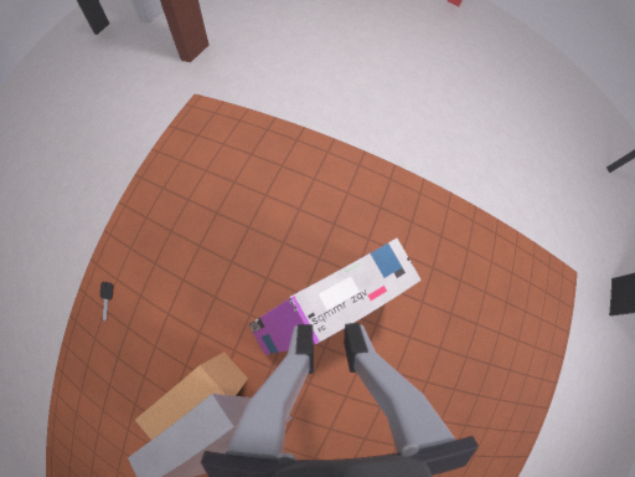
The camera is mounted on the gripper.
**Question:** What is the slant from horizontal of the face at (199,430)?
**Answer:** around 25 degrees

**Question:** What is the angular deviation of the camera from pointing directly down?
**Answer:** around 16 degrees

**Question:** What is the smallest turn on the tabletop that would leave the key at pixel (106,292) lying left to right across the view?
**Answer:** around 89 degrees

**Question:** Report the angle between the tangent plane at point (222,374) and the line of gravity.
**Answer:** around 0 degrees

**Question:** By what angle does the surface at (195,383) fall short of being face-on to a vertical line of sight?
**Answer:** around 0 degrees

